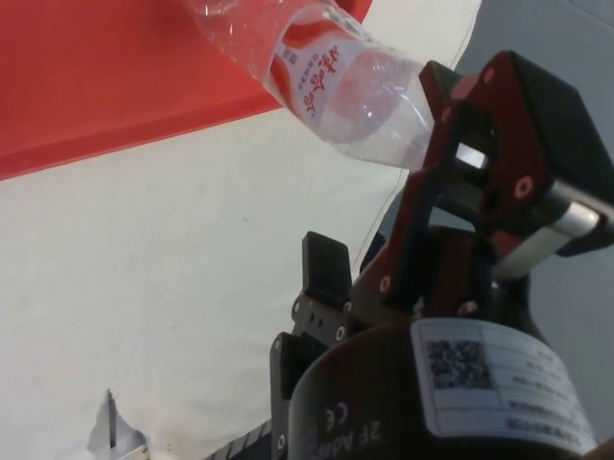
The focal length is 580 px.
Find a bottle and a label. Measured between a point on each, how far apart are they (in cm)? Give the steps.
Bottle: pixel (352, 88), depth ≈ 29.4 cm
Label: pixel (322, 40), depth ≈ 30.3 cm
Offset in the image plane ≈ 3.1 cm
Depth offset = 30.3 - 29.4 = 0.9 cm
Total distance = sqrt(offset in the image plane^2 + depth offset^2) = sqrt(3.1^2 + 0.9^2) = 3.2 cm
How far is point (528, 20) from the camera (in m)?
1.26
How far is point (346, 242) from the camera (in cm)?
82.7
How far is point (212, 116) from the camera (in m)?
0.47
